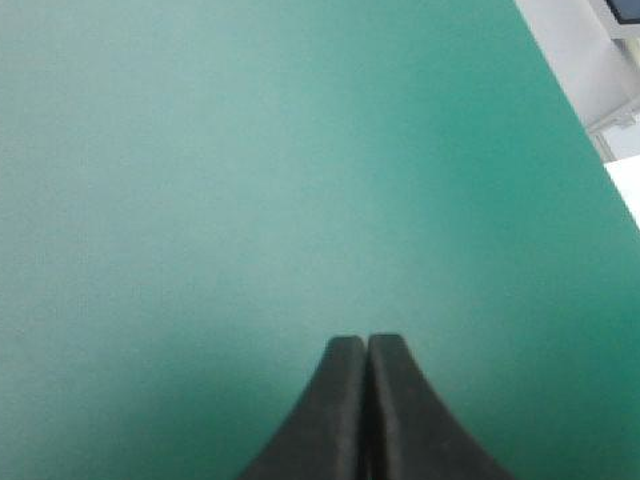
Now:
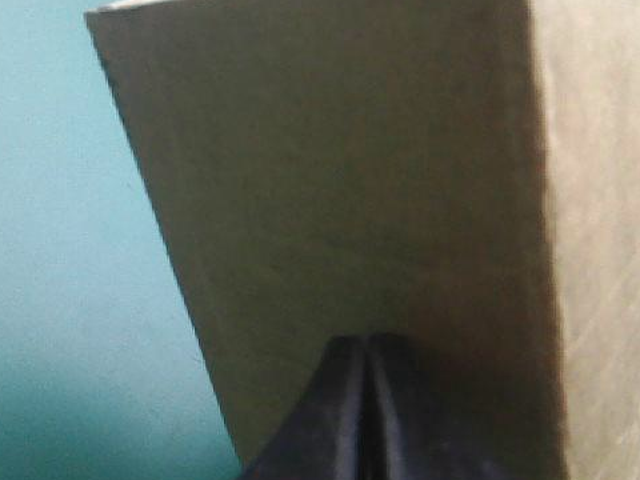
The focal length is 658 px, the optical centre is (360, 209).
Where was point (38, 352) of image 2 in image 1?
[343, 269]
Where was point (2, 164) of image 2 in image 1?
[312, 85]
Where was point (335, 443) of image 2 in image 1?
on the gripper
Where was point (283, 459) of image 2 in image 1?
on the gripper
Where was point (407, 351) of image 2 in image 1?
on the gripper
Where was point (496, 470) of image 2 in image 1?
on the gripper
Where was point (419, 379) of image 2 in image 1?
on the gripper
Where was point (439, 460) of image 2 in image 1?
on the gripper
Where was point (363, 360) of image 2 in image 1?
on the gripper
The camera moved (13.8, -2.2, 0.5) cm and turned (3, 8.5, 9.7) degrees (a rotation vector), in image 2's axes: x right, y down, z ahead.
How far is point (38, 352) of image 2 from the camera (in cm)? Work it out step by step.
Match in image 1: (343, 269)
Lens distortion: small
Without the rotation = (343, 269) rotated by (-3, -8.5, -9.7) degrees = (258, 315)
Parallax in x = 258 - 38 = 220 px
Pixels from centre = 258 - 360 = -102 px
Depth = (focal length * move right - pixels from centre * move ahead) / parallax = (658 * 13.8 - (-102) * 0.5) / 220 = (9080.4 - (-51)) / 220 = 9131.4 / 220 = 41.5 cm
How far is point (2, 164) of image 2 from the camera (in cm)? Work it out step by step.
Match in image 1: (312, 85)
Lens distortion: small
Without the rotation = (312, 85) rotated by (-3, -8.5, -9.7) degrees = (195, 136)
Parallax in x = 195 - 2 = 193 px
Pixels from centre = 195 - 360 = -165 px
Depth = (focal length * move right - pixels from centre * move ahead) / parallax = (658 * 13.8 - (-165) * 0.5) / 193 = (9080.4 - (-82.5)) / 193 = 9162.9 / 193 = 47.5 cm
